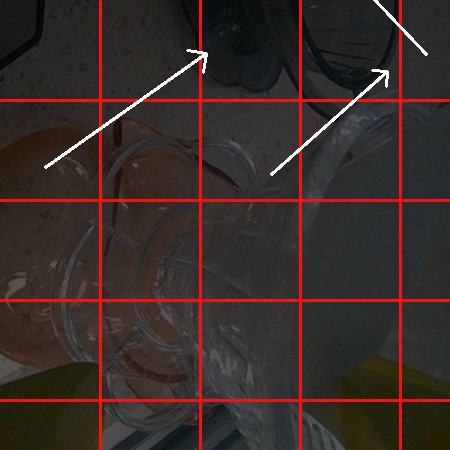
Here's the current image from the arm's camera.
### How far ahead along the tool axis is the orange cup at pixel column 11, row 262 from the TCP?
Along the gripper's pointing direction, the orange cup at pixel column 11, row 262 lies ahead of the fingertips by 11.9 cm.

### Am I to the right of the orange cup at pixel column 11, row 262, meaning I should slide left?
yes

